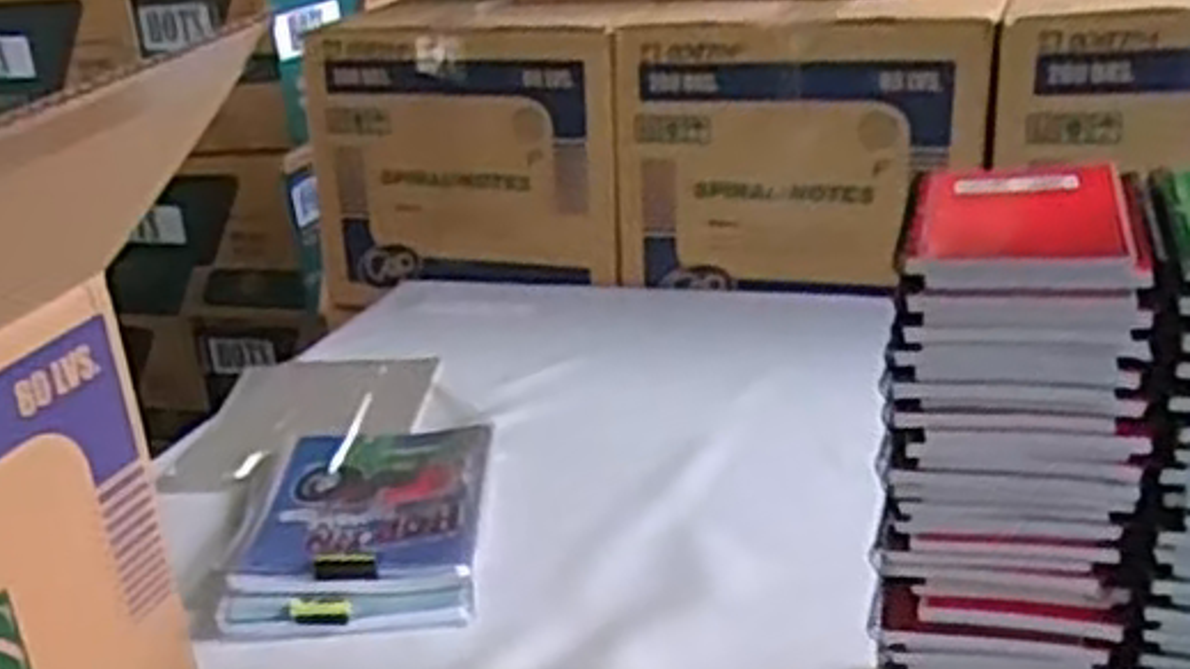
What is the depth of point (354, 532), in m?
0.935
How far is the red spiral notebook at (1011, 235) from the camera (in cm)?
57.1
